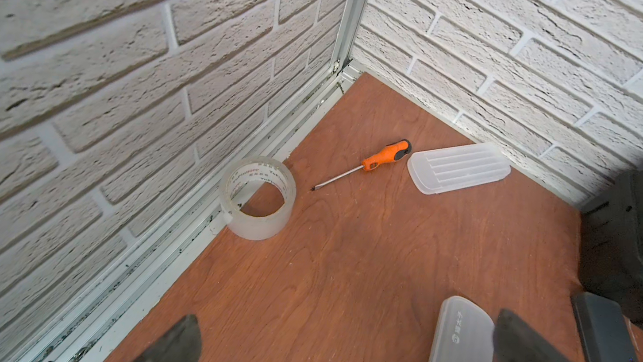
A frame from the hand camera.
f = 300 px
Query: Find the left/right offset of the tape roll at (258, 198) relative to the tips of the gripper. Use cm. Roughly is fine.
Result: Left by 13 centimetres
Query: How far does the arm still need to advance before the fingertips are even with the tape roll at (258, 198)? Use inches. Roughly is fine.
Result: About 11 inches
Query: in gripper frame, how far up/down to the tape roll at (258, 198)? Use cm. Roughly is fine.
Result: Down by 16 centimetres
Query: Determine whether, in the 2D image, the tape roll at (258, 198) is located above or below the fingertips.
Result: Above
